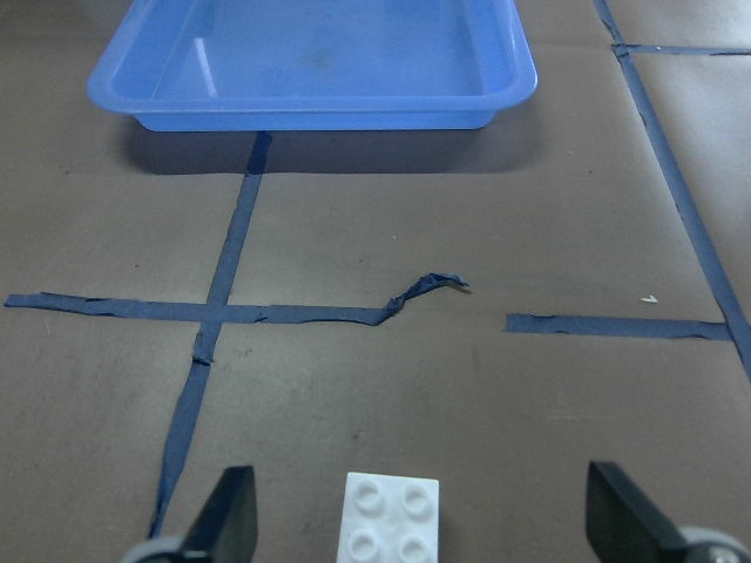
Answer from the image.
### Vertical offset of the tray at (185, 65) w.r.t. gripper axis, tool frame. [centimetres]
up 18.5 cm

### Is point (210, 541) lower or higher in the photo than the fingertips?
lower

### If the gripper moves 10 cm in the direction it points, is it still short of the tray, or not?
yes

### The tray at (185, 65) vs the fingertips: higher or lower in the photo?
higher

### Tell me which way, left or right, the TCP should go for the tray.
left

